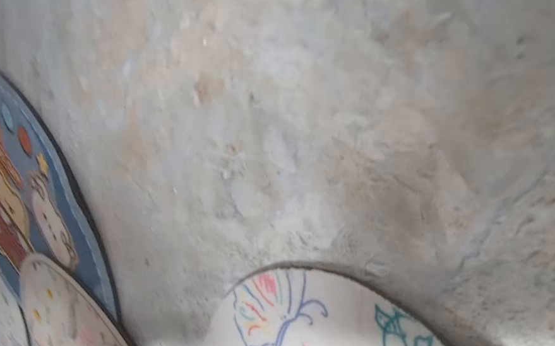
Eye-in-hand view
the spot at pixel (69, 136) depth (from camera) - 22.7 centimetres.
the spot at pixel (18, 104) z-depth - 25.5 centimetres.
distance from camera to the spot at pixel (458, 340) - 9.1 centimetres.
nearer of the spot at pixel (443, 57) and the spot at pixel (286, 126) - The spot at pixel (443, 57).
straight-line distance the spot at pixel (458, 340) to the spot at pixel (286, 126) - 6.9 centimetres.
depth of the spot at pixel (526, 146) - 7.4 centimetres.
range the spot at pixel (69, 136) to the spot at pixel (290, 214) - 13.8 centimetres.
camera-to-spot at pixel (290, 214) distance - 12.7 centimetres.
